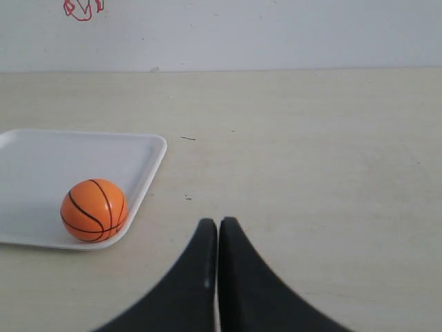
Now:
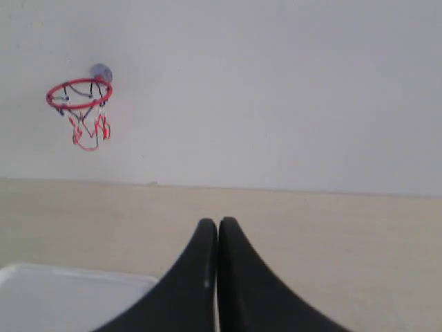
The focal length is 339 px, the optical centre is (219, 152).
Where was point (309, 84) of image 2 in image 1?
out of view
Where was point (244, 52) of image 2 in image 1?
out of view
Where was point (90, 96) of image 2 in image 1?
out of view
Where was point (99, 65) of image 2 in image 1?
out of view
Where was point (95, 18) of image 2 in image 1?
out of view
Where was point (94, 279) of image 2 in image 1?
[96, 143]
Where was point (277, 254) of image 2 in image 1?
[285, 117]
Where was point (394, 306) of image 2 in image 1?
[409, 150]
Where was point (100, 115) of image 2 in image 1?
out of view
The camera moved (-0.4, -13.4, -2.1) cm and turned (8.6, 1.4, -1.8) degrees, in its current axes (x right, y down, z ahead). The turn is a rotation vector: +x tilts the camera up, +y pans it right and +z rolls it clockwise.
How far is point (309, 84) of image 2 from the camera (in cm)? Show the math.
Same point in image 1: out of view, so can't triangulate
Estimated depth: about 58.9 cm
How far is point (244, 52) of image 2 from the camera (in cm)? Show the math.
Same point in image 1: out of view, so can't triangulate
Estimated depth: about 57.7 cm
